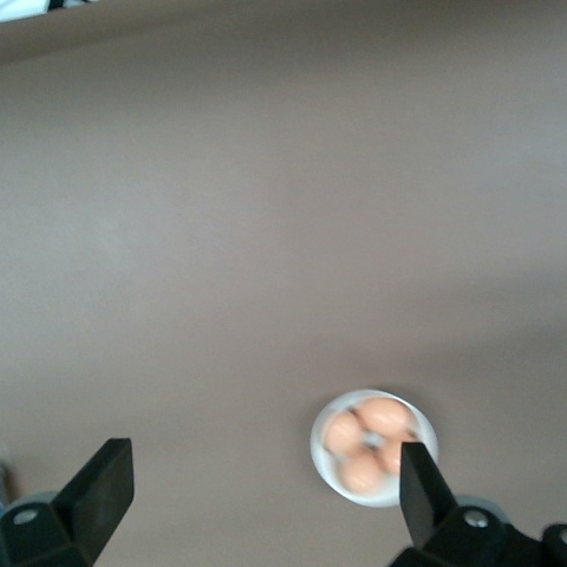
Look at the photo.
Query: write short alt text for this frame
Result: A white bowl of brown eggs on a plain greyish-beige surface, seen from above between two black gripper fingers.
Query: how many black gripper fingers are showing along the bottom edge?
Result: two
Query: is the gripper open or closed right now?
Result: It's open, with its fingers spread wide apart.
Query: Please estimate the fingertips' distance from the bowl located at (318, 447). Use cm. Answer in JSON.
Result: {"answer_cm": 33.6}
